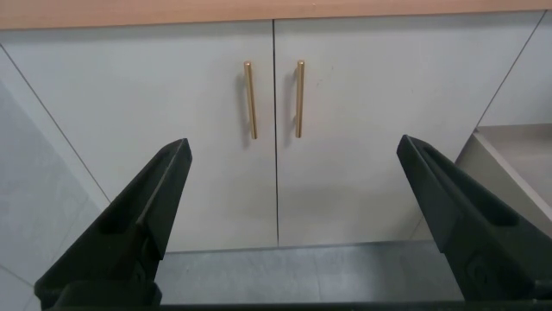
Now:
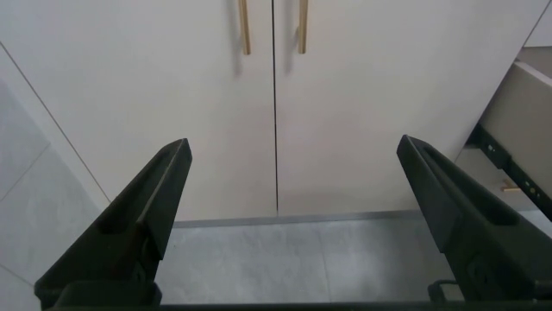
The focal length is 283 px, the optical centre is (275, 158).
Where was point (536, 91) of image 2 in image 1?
[490, 160]
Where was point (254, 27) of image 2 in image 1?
[260, 117]
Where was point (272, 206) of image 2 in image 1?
[273, 236]
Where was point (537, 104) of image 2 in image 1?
[491, 172]
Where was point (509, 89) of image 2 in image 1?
[471, 153]
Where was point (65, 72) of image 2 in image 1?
[107, 149]
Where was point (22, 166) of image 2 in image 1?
[69, 219]
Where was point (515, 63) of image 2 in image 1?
[475, 134]
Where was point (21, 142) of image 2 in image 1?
[68, 200]
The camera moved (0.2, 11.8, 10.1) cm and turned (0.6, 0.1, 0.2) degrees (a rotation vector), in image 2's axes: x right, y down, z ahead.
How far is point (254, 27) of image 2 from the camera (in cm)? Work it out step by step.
In image 1: (260, 117)
Lens distortion: small
Corrected for the turn = (260, 117) rotated by (-0.6, -0.1, -0.2) degrees = (259, 120)
Shift in y = 120 - 27 = 93 px
Pixels from centre = 120 - 158 = -38 px
Depth = (focal length · move down - pixels from centre · move ahead) / shift = (283 · 11.8 - (-38) · 10.1) / 93 = (3339.4 - (-383.8)) / 93 = 3723.2 / 93 = 40.0 cm
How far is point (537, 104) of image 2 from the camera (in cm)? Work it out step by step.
In image 1: (491, 172)
Lens distortion: small
Corrected for the turn = (491, 172) rotated by (-0.6, -0.1, -0.2) degrees = (490, 174)
Shift in y = 174 - 104 = 70 px
Pixels from centre = 174 - 158 = 16 px
Depth = (focal length · move down - pixels from centre · move ahead) / shift = (283 · 11.8 - 16 · 10.1) / 70 = (3339.4 - 161.6) / 70 = 3177.8 / 70 = 45.4 cm
